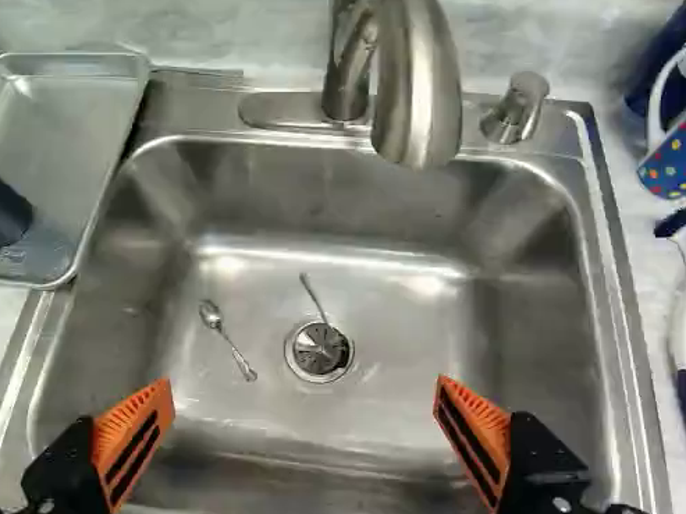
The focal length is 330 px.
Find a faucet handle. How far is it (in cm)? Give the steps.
Position in the image: (518, 106)
Opposite edges: (502, 98), (536, 123)
Span in the image = sqrt((536 - 502)^2 + (123 - 98)^2) = 42 px
True span ≈ 4.6 cm
Depth = focal length * true span / span in the image = 330 * 4.6 / 42 = 36.1 cm
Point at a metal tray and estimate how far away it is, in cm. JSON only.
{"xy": [57, 106], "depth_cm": 43.2}
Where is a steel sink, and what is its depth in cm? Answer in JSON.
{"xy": [400, 296], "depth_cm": 55.7}
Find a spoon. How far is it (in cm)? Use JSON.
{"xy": [214, 318], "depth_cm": 54.7}
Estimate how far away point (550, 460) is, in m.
0.112
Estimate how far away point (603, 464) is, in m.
0.286
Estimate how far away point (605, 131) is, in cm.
39.7
